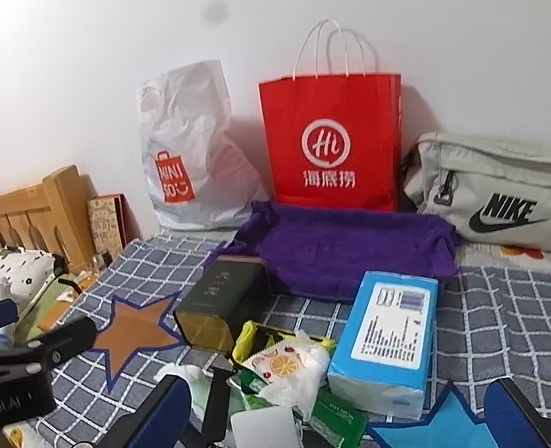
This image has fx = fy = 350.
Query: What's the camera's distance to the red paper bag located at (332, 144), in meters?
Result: 0.576
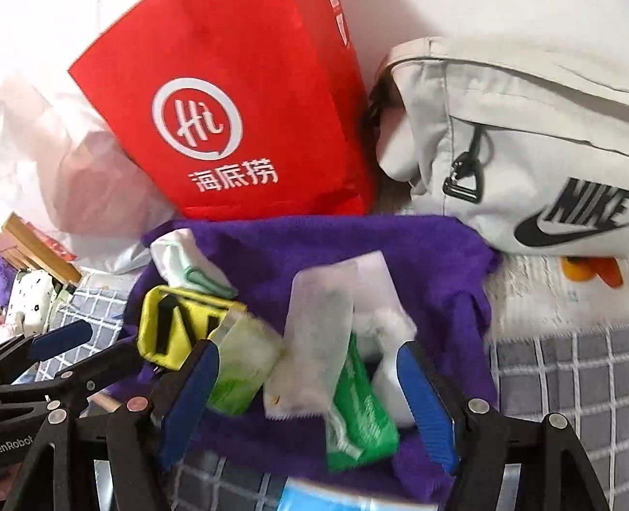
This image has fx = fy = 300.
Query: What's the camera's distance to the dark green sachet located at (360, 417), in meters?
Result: 0.161
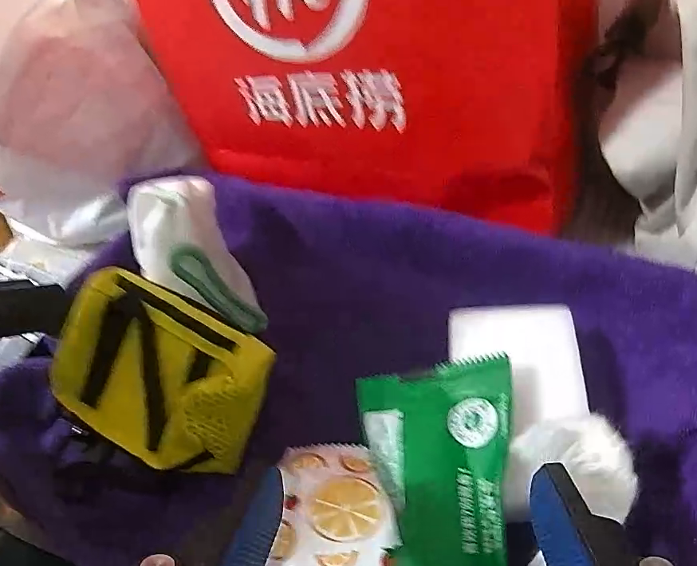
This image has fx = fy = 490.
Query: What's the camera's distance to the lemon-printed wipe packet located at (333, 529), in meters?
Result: 0.166
